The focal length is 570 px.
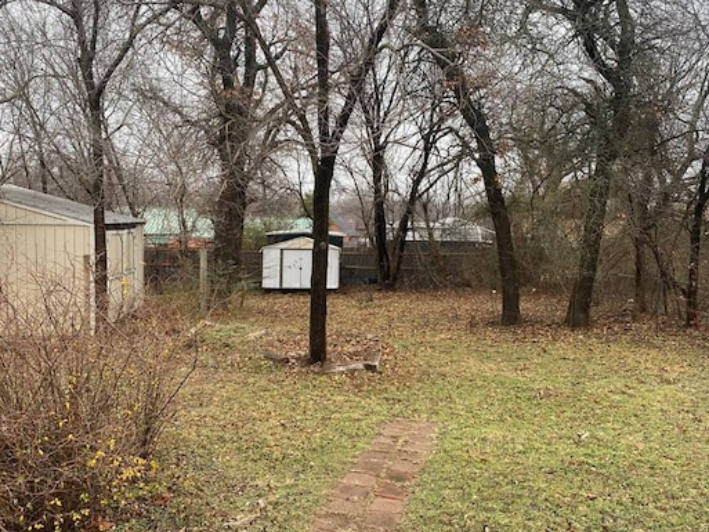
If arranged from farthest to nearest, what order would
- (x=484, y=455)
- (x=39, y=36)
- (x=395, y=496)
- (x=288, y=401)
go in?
(x=39, y=36) → (x=288, y=401) → (x=484, y=455) → (x=395, y=496)

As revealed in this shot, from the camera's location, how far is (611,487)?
11.6 ft

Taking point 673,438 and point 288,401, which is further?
point 288,401

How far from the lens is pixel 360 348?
7.61 meters

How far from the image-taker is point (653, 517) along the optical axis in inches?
124

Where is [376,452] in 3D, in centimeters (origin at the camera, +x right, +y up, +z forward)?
(16, -134, 410)

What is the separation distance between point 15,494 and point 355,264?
1445cm

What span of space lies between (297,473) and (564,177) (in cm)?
785

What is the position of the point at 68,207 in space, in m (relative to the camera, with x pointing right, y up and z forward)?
(-5.04, 1.02, 9.97)

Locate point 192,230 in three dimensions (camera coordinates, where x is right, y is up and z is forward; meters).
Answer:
(-4.25, 0.94, 14.95)

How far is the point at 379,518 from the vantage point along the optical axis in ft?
10.1

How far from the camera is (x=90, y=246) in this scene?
8623mm

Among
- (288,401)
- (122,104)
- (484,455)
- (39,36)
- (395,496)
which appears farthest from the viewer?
(122,104)

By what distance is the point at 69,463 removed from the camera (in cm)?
262

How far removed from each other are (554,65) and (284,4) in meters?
3.99

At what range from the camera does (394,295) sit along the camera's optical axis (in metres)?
15.2

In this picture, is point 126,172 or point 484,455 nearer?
point 484,455

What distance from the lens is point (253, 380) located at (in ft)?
20.1

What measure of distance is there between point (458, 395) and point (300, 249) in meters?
9.91

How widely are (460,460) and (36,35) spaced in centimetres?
975

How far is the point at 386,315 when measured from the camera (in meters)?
11.5

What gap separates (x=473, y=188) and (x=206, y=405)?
34.2 ft

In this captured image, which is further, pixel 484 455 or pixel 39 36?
pixel 39 36
